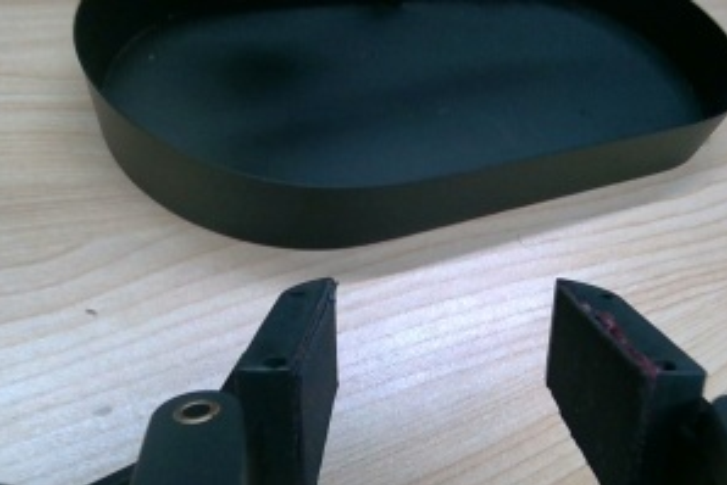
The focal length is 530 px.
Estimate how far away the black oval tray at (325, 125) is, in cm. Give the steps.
Physical span: about 24.2 cm
Opposite edges: (101, 124), (718, 124)
Span in the image = 718 - 101 = 617 px
Distance from the camera = focal length * physical span / span in the image = 530 * 24.2 / 617 = 20.8 cm
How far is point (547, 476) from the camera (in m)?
0.149
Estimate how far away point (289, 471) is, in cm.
7.6
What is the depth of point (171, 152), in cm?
15.1
